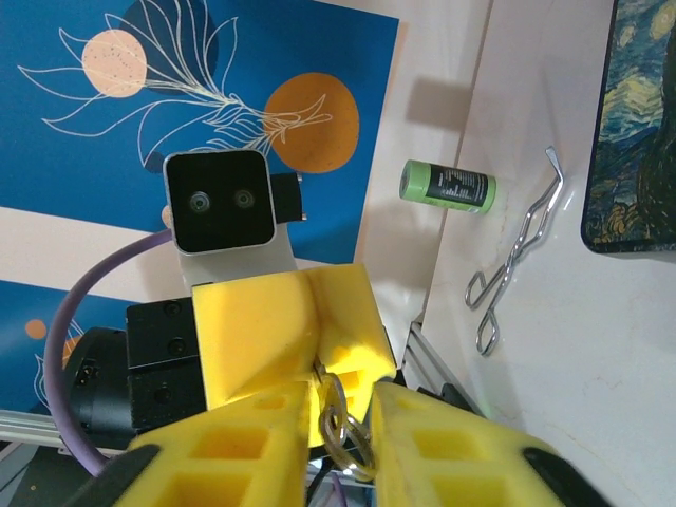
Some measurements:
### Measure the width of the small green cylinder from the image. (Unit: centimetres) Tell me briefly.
About 5.0 cm.

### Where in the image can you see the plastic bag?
I'd need a view that shows the plastic bag, and this one doesn't.

